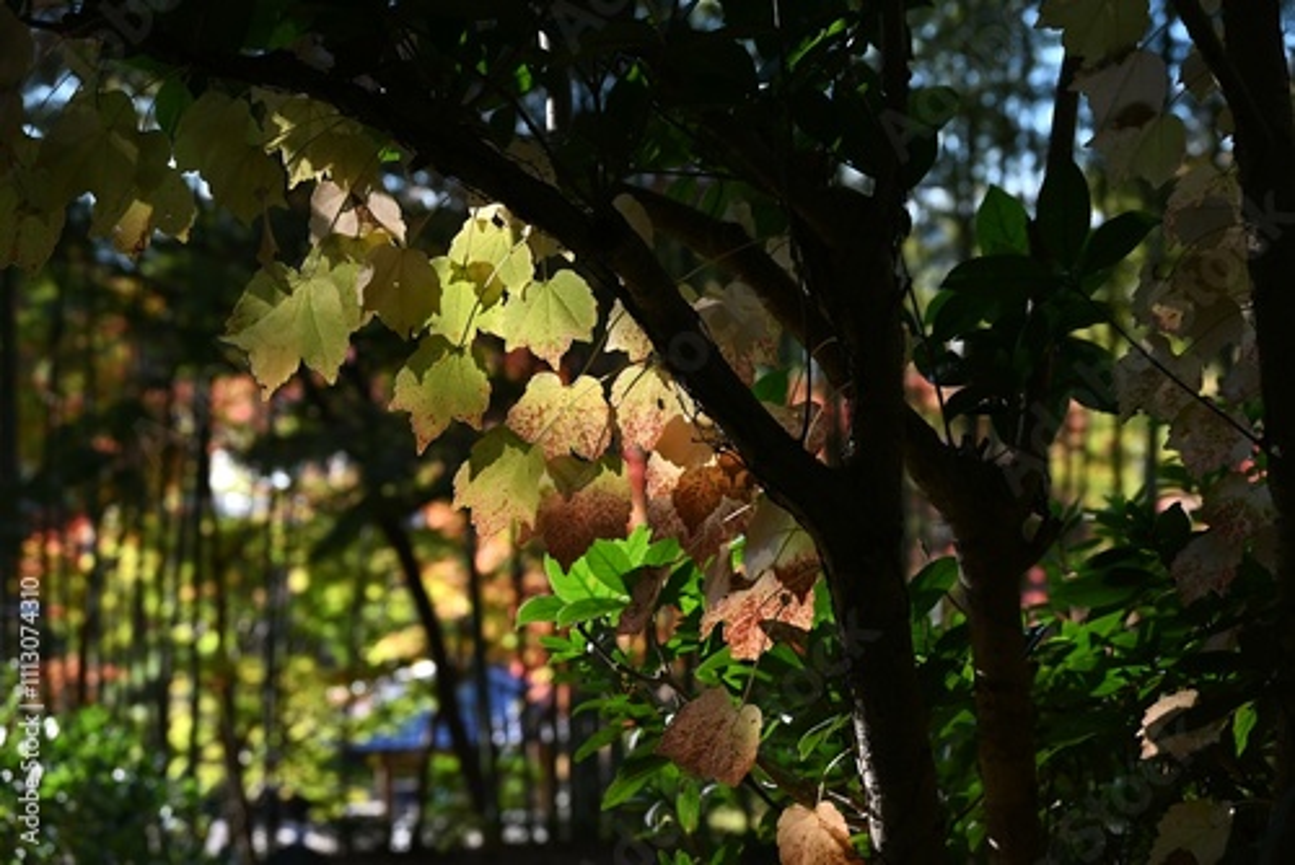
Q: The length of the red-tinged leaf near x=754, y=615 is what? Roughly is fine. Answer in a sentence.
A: End to end, the red-tinged leaf near x=754, y=615 spans about 0.1 m.
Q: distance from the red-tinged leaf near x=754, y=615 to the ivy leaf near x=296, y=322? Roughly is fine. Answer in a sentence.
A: The actual distance between the red-tinged leaf near x=754, y=615 and the ivy leaf near x=296, y=322 is close to 0.5 m.
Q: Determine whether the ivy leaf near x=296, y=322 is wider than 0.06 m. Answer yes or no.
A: yes
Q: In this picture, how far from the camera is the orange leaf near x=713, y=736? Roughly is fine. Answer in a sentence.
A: The orange leaf near x=713, y=736 has a depth from the camera of 2.3 m.
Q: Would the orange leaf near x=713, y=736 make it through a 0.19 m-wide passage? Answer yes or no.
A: yes
